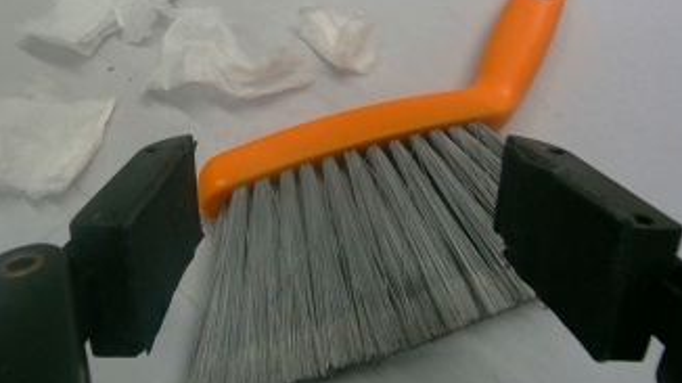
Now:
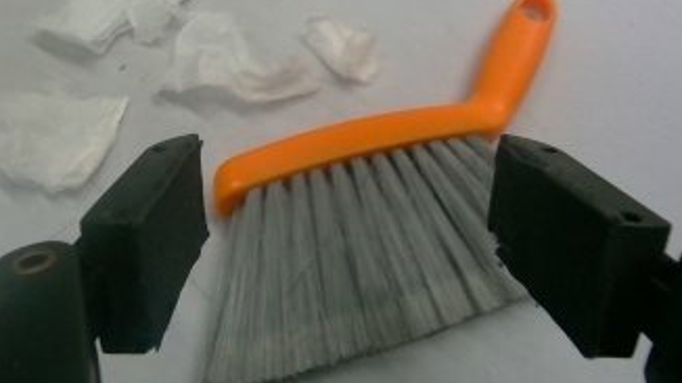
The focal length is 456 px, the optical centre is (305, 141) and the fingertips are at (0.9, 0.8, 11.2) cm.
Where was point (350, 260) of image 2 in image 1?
[343, 261]
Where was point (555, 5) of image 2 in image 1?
out of view
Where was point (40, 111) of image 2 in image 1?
[23, 116]
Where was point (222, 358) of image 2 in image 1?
[204, 370]
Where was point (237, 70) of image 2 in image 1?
[224, 65]
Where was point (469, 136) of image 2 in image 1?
[472, 123]
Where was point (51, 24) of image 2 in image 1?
[38, 28]
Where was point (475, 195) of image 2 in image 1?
[480, 187]
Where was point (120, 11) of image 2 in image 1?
[107, 11]
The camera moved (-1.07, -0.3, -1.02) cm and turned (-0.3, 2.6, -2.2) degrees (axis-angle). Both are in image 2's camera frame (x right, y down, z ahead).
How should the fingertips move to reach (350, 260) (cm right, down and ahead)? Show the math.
Same point in image 1: (343, 261)
Lens distortion: small
Without the rotation = (343, 261) rotated by (0.3, -2.6, 2.2) degrees = (318, 259)
Parallax in x = 318 - 350 = -32 px
Pixels from centre = 318 - 305 = 13 px
Depth = (focal length * move right - pixels from centre * move ahead) / parallax = (456 * (-1.07) - 13 * (-1.02)) / (-32) = (-487.92 - (-13.26)) / (-32) = -474.66 / (-32) = 14.8 cm
Right of the camera = (x - centre x) * depth / focal length = (350 - 305) * 14.8 / 456 = 1.5 cm
Down from the camera = (y - centre y) * depth / focal length = (260 - 141) * 14.8 / 456 = 3.9 cm
Offset = (right, down, depth) - fingertips = (1.5, 3.9, 14.8) - (0.9, 0.8, 11.2) = (0.6, 3.1, 3.6) cm
Between the fingers? no
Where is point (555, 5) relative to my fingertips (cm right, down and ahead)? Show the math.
Same point in image 1: out of view, so can't triangulate
Depth ~ 23.3 cm
Right of the camera = (x - centre x) * depth / focal length = (555 - 305) * 23.3 / 456 = 12.8 cm
Down from the camera = (y - centre y) * depth / focal length = (5 - 141) * 23.3 / 456 = -6.9 cm
Offset = (right, down, depth) - fingertips = (12.8, -6.9, 23.3) - (0.9, 0.8, 11.2) = (11.9, -7.7, 12.1) cm
Between the fingers? no
